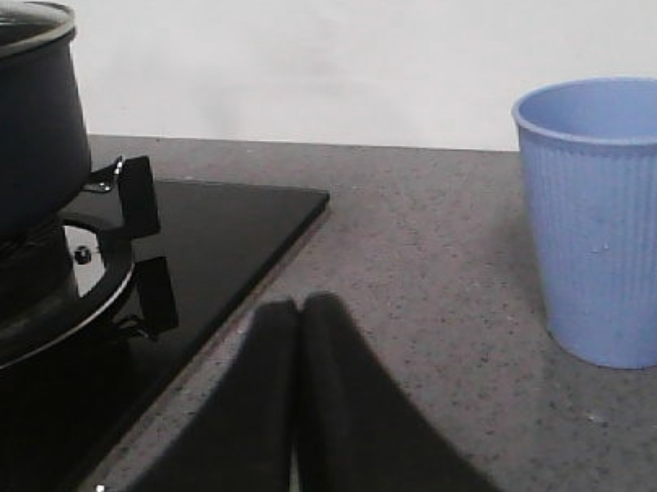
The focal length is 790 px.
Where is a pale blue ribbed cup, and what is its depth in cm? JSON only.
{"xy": [618, 153], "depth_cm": 28.7}
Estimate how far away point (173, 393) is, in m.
0.35
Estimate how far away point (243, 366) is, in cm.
8.8
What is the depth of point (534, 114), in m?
0.35
